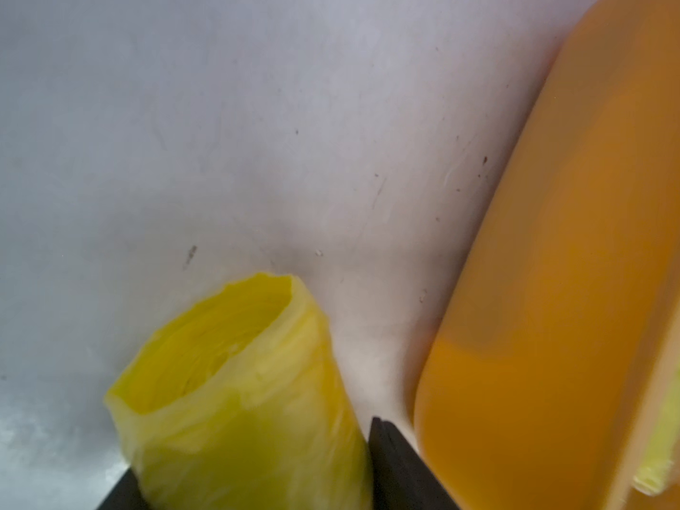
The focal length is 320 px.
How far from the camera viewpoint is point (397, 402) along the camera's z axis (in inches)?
5.55

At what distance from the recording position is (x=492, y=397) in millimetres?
105

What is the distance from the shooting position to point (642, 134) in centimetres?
10.2

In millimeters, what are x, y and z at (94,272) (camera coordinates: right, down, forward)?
(-65, 5, 77)

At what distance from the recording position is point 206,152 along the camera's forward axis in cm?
8.8

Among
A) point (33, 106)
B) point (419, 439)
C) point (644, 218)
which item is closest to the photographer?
point (33, 106)

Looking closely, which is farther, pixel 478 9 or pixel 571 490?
pixel 478 9

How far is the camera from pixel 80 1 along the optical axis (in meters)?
0.069

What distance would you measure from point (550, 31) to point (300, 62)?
122 millimetres

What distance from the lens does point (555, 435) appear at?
0.089m

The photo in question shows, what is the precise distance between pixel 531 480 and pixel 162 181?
4.75 inches

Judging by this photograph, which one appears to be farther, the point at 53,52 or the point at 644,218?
the point at 644,218

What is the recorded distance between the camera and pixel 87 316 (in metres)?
0.078

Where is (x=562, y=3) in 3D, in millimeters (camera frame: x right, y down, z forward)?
(95, -102, 157)

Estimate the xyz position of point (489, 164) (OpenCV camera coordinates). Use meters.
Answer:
(0.062, -0.036, 0.147)

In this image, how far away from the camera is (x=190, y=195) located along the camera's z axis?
8.7 cm

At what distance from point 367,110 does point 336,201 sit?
3.1 cm

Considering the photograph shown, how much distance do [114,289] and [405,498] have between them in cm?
8.6

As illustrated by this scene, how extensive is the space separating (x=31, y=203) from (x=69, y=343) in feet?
0.115

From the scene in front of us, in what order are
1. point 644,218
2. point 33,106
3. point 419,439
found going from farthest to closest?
point 419,439
point 644,218
point 33,106

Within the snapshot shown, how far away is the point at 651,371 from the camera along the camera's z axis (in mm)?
80

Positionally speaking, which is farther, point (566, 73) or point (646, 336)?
point (566, 73)

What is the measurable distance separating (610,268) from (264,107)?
0.103m
